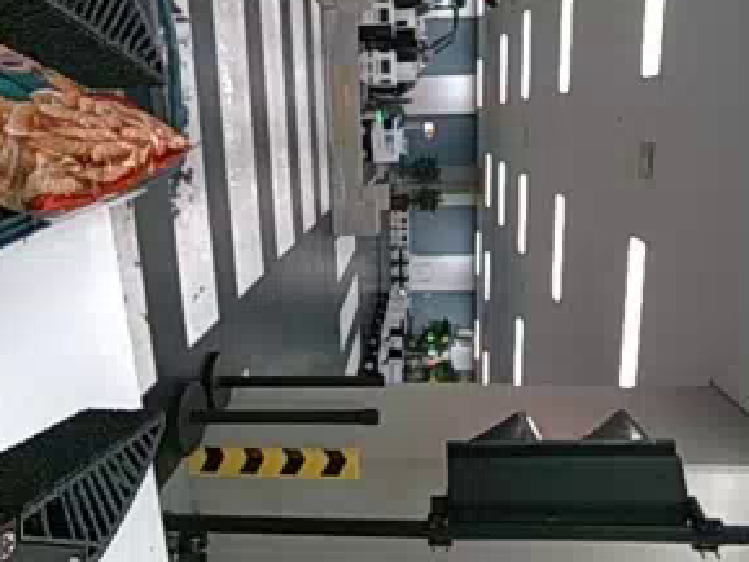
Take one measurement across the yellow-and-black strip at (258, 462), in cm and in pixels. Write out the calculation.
Actual size ≈ 77.5 cm
Edges: (190, 461), (358, 464)
Apparent size = sqrt((358 - 190)^2 + (464 - 461)^2) = 168 px
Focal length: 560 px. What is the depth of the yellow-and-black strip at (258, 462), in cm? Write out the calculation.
Depth = focal length * actual size / apparent size = 560 * 77.5 / 168 = 258.3 cm
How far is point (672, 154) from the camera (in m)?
3.597
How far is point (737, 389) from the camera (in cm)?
285.9
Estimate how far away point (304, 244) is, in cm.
513.0
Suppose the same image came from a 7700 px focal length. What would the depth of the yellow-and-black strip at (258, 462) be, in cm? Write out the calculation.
Depth = focal length * actual size / apparent size = 7700 * 77.5 / 168 = 3552.1 cm
